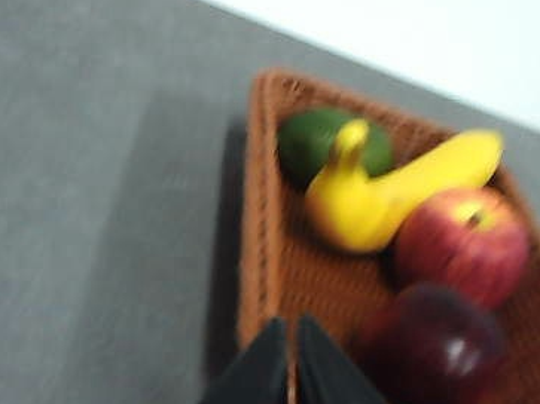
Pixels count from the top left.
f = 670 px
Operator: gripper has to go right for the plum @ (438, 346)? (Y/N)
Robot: Y
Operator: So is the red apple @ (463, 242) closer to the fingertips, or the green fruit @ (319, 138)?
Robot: red apple
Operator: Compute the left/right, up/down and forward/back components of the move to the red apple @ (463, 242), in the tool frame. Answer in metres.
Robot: right: 0.089, down: 0.087, forward: 0.214
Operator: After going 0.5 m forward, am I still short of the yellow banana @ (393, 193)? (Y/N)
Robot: N
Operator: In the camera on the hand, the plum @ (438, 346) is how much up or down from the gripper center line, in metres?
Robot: down: 0.098
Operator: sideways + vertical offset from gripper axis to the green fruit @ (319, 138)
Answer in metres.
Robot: right: 0.016, down: 0.056
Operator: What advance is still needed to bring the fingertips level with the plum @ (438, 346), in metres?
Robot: 0.138
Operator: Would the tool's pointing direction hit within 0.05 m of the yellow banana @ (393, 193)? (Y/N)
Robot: N
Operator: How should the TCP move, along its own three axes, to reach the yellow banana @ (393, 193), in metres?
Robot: right: 0.059, down: 0.079, forward: 0.265
